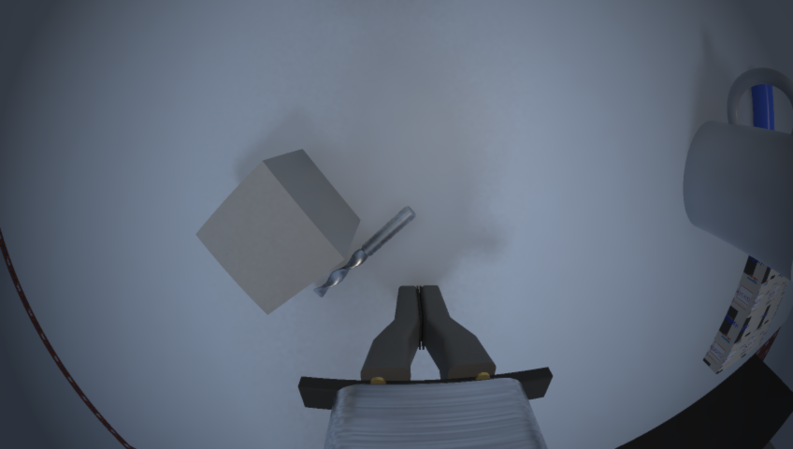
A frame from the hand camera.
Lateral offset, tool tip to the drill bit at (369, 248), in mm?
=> Left 24 millimeters
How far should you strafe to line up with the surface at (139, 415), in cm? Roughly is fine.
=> Left 36 centimeters
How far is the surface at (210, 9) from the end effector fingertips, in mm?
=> 192 millimeters
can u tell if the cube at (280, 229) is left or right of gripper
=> Left
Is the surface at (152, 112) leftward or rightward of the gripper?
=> Left
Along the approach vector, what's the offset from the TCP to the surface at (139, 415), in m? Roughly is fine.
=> 0.01 meters
